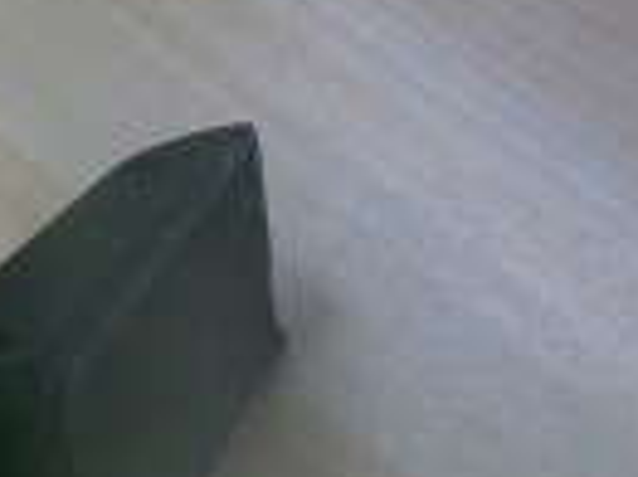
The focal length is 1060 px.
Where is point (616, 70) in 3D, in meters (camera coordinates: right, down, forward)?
(0.040, -0.023, 0.141)

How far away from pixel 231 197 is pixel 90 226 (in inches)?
0.51

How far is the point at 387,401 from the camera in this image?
13.4 centimetres

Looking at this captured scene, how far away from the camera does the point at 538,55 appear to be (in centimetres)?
14.5

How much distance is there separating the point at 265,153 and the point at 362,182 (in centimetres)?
1.5

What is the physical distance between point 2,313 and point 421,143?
3.09 inches

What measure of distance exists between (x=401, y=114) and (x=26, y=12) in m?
0.062

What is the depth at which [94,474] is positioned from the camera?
75mm

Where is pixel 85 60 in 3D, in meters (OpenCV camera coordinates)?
(-0.033, -0.026, 0.166)

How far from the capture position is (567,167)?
13.8cm

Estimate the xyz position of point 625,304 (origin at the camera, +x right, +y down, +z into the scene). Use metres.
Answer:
(0.038, 0.009, 0.129)

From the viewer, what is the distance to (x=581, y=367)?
128 mm

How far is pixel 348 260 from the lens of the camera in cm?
14.2

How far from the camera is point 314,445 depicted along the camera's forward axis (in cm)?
13.4

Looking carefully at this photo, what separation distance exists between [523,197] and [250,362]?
0.162ft

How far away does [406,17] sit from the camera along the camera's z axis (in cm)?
15.3

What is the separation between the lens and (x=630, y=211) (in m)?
0.133
